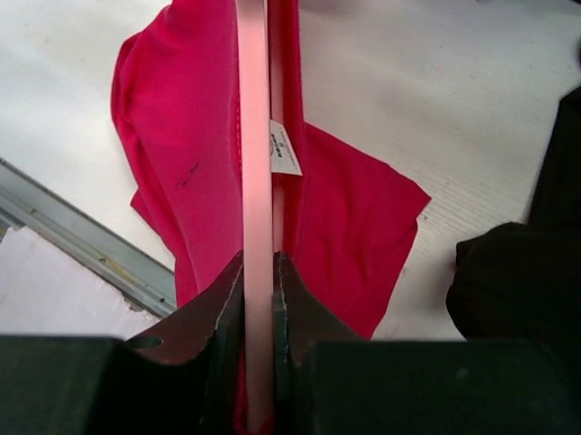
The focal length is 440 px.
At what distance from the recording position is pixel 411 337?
1.209 ft

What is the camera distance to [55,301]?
1.412 ft

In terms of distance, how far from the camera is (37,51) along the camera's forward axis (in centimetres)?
47.4

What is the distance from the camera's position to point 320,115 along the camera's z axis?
0.407m

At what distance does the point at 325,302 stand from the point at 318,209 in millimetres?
79

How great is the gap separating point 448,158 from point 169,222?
250 millimetres

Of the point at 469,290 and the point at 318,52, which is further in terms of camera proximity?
the point at 318,52

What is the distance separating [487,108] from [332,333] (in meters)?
0.358

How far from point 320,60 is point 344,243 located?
6.89 inches

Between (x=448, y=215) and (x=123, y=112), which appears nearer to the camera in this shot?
(x=448, y=215)

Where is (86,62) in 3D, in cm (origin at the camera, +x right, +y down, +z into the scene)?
(-21.7, -16.5, 46.1)

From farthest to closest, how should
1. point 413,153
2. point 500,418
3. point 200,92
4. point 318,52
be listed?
1. point 318,52
2. point 413,153
3. point 200,92
4. point 500,418

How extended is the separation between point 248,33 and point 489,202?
31.7 cm

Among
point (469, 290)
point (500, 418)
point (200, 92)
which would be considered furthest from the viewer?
point (200, 92)

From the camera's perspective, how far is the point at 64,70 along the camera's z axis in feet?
1.525

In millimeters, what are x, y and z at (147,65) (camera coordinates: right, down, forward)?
(-130, -138, 397)

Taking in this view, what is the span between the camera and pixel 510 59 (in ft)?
1.251

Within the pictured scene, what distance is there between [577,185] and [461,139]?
95mm

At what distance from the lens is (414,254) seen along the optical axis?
1.234 ft

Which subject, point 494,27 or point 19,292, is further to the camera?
point 19,292

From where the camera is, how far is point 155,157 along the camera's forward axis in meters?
0.383

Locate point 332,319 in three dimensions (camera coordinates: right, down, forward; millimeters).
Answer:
(9, 21, 91)

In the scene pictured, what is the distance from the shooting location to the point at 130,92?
40.7 cm
